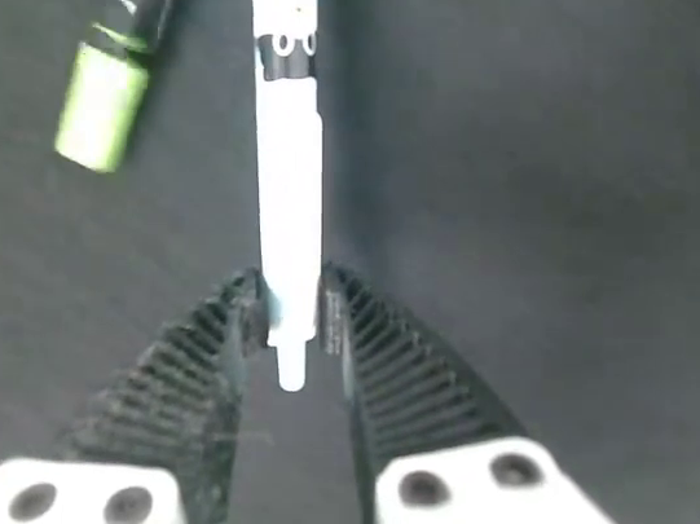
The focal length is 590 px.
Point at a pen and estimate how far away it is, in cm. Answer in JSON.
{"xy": [110, 74], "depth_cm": 13.2}
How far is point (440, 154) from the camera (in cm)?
14.1
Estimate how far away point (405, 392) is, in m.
0.093
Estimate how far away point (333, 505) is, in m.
0.189
